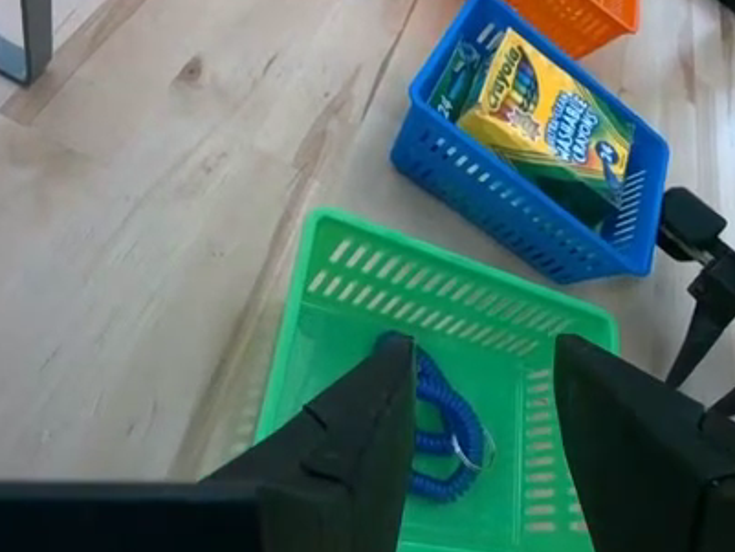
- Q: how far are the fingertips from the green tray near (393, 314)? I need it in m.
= 0.155
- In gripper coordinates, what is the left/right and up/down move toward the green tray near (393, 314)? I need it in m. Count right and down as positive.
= -0.029, 0.059
